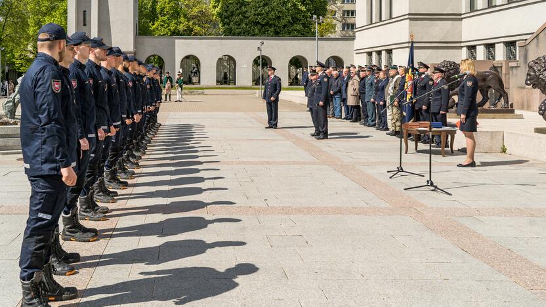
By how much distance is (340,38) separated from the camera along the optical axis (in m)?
69.7

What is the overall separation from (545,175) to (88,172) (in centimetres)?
791

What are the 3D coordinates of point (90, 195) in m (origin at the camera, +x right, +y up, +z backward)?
(-2.16, -0.49, -8.11)

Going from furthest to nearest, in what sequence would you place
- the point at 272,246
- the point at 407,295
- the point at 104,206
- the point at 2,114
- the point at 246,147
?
the point at 2,114 → the point at 246,147 → the point at 104,206 → the point at 272,246 → the point at 407,295

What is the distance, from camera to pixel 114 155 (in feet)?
34.3

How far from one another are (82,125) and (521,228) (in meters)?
4.84

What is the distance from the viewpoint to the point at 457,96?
2388 cm

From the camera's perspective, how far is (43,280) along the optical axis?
16.5 ft

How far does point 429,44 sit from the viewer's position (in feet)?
130

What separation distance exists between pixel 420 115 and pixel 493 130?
192 cm

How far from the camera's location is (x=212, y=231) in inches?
289

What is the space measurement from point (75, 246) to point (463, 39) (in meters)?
35.8

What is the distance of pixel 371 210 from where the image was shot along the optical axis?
854 cm

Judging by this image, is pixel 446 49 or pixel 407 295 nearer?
pixel 407 295

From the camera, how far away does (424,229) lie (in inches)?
295

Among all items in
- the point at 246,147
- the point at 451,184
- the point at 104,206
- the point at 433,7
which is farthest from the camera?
the point at 433,7

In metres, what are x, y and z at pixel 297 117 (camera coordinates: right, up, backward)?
(1.02, 1.48, -28.30)

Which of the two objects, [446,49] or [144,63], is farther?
[446,49]

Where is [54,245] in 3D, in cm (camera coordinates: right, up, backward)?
(-188, -79, -591)

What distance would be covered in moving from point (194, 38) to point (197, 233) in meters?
61.9

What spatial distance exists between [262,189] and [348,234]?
122 inches

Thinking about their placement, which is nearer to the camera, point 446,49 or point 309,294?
point 309,294

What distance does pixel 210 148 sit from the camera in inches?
634
